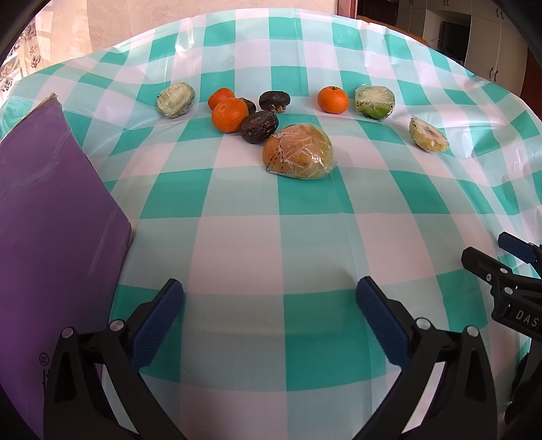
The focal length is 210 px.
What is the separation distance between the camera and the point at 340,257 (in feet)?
0.42

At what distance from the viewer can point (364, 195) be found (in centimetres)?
16.0

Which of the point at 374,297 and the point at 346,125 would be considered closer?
the point at 374,297

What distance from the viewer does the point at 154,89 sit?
0.854 feet

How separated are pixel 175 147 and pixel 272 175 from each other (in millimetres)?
123

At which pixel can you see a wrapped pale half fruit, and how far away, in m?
[175, 99], 0.239 m

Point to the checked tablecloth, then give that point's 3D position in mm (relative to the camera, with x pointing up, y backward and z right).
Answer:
[271,237], at (-10, -136, 1)

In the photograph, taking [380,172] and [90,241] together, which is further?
[380,172]

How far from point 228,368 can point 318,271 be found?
3.02 inches

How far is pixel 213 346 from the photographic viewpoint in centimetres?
9.5

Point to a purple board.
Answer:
(51,217)

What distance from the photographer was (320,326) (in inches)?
4.00

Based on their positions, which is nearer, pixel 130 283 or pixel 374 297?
pixel 374 297

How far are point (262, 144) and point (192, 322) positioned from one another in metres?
0.17

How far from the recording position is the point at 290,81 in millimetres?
268

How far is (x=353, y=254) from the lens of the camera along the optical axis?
0.418 ft

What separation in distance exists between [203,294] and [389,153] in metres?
0.23

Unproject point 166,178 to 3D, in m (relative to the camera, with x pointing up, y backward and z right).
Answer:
(0.041, -0.175, -0.096)

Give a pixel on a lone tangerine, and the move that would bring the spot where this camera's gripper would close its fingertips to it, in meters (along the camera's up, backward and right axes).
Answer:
[332,99], offset (0.199, -0.104, 0.083)

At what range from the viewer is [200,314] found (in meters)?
0.10

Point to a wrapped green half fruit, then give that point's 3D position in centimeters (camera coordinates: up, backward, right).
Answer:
(375,102), at (16.7, -22.8, 14.5)

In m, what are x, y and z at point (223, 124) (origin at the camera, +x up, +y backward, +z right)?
(0.105, -0.201, -0.050)
